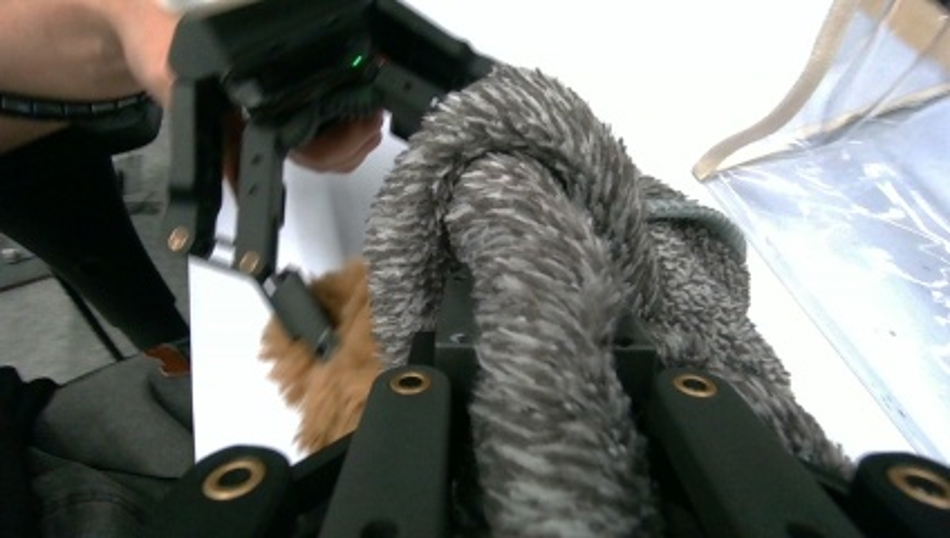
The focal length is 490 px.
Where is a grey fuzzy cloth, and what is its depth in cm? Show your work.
Location: (518, 196)
Opposite edges: (463, 92), (653, 488)
Size in the image = √((653 - 463)² + (488 - 92)²) = 439 px
True size ≈ 7.3 cm
Distance from the camera = focal length × true size / size in the image = 490 × 7.3 / 439 = 8.1 cm
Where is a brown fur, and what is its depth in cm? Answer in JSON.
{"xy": [326, 386], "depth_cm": 15.3}
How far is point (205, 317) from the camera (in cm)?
26.7
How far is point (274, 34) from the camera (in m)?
0.15
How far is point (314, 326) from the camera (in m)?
0.16
